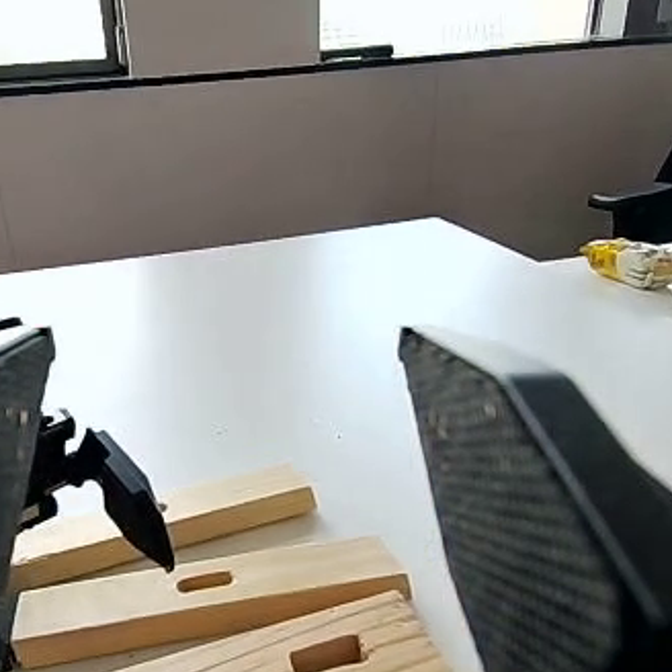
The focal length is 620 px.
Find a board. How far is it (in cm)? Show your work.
Location: (234, 593)
Edge pixels: (12, 632), (398, 563)
Apparent size = sqrt((398 - 12)^2 + (632 - 563)^2) = 392 px
True size ≈ 19.8 cm
Depth = focal length * true size / apparent size = 620 * 19.8 / 392 = 31.3 cm
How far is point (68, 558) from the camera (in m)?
0.357
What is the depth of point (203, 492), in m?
0.397
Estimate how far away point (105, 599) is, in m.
0.325
